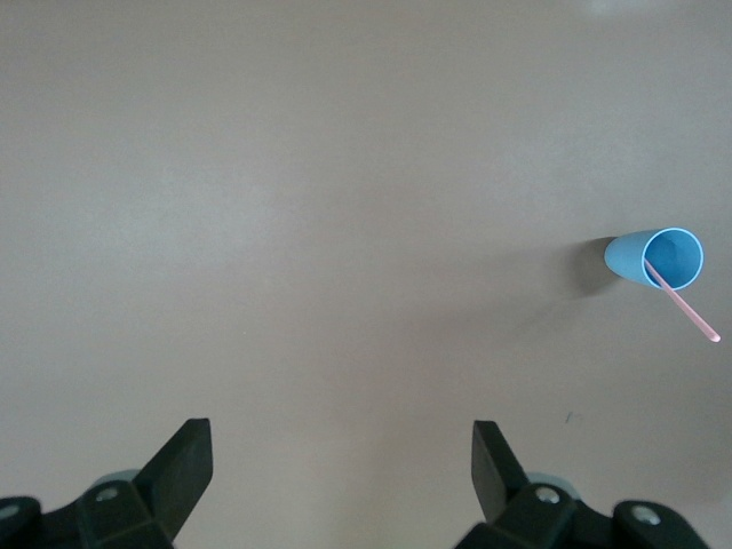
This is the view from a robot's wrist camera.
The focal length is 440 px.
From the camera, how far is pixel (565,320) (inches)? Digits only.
25.6
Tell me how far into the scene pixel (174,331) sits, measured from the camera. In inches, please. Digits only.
24.6
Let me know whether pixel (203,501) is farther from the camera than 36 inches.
nope
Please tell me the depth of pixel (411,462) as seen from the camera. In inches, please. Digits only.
26.0
